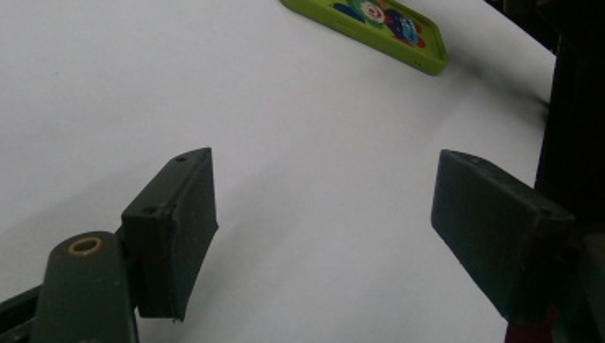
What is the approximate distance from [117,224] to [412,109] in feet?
0.687

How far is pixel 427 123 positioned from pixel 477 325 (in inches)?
5.40

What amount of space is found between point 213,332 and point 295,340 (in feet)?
0.102

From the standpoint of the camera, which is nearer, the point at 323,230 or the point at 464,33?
the point at 323,230

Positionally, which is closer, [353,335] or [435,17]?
[353,335]

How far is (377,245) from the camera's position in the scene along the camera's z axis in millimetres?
176

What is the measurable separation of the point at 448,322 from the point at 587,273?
0.120 metres

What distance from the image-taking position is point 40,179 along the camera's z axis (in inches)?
4.89

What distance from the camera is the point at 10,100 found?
0.136 m

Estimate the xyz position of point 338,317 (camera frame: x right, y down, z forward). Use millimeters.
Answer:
(15, 59, 145)

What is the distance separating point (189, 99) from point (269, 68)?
0.202 feet

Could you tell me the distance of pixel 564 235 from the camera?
70 mm

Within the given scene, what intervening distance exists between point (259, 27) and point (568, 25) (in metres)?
0.262

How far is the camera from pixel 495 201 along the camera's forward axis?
0.082 m

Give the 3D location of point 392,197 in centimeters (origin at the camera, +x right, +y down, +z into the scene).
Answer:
(5.0, 1.5, 20.0)

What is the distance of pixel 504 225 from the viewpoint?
7.9cm

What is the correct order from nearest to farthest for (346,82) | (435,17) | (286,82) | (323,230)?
(323,230) < (286,82) < (346,82) < (435,17)

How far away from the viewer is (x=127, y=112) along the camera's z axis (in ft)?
0.511

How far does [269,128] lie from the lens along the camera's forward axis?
0.188m

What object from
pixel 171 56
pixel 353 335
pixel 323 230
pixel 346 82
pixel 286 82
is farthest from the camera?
pixel 346 82

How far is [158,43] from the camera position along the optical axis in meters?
0.189

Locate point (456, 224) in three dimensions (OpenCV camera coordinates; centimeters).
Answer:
(4.1, 1.4, 9.6)

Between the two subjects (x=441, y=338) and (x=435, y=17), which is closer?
(x=441, y=338)
